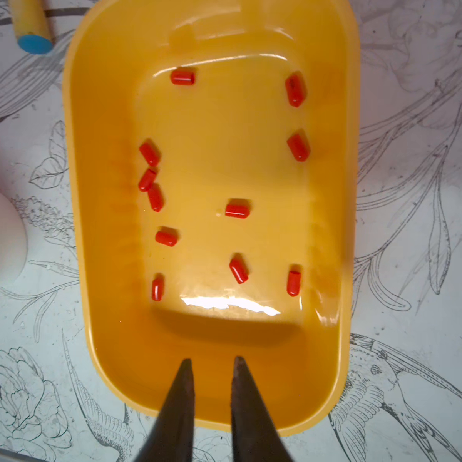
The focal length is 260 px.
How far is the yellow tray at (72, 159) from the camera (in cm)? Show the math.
True size ≈ 16.5 cm
Edges: (73, 218), (355, 218)
Apparent size = 355 − 73 = 282 px
Distance = focal length × true size ÷ apparent size = 260 × 16.5 ÷ 282 = 15.2 cm
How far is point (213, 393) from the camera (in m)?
0.182
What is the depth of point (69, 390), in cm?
27.7
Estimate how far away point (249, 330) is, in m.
0.215
